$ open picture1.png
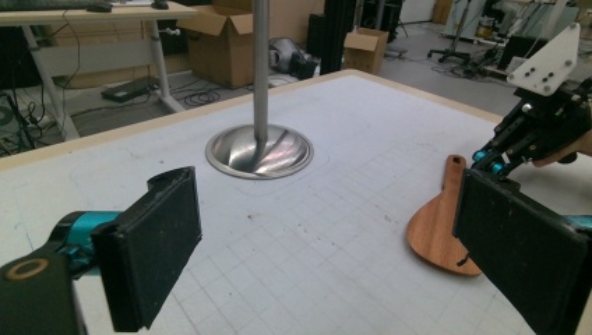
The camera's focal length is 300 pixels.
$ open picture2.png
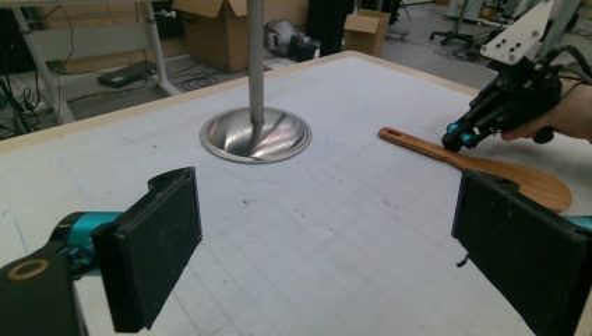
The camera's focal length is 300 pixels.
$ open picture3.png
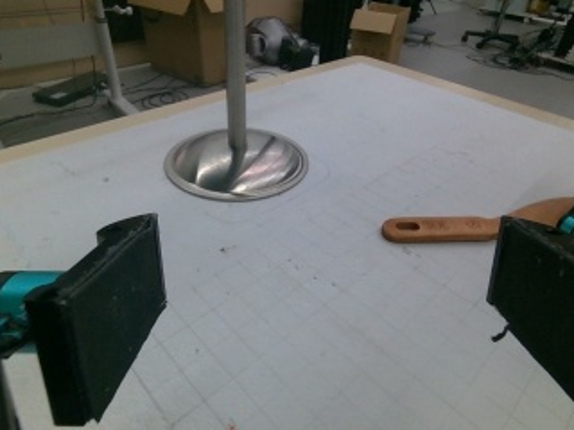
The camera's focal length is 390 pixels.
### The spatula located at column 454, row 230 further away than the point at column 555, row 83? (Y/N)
N

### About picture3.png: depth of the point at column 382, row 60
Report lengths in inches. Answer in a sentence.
It's about 99.9 inches away.

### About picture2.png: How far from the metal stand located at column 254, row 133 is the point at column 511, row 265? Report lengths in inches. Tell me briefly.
roughly 13.9 inches

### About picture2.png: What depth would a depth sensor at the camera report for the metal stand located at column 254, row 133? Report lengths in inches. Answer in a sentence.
The camera is 15.9 inches from the metal stand located at column 254, row 133.

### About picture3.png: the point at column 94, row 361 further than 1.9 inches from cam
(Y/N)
Y

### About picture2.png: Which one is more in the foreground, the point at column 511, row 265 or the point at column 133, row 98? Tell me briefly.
Closer: the point at column 511, row 265

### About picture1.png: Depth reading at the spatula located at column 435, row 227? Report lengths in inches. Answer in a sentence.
It's roughly 12.0 inches from the lens.

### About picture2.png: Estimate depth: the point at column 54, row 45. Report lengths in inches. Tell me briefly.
About 59.8 inches from the camera.

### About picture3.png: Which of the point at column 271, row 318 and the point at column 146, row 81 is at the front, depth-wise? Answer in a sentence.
The closer one is the point at column 271, row 318.

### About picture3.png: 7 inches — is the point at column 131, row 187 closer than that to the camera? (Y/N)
N

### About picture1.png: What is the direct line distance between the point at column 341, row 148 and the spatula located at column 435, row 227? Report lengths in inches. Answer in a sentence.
My estimate is 7.1 inches.

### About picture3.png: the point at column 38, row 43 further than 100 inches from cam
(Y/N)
N

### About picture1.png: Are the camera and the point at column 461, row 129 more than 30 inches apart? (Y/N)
N

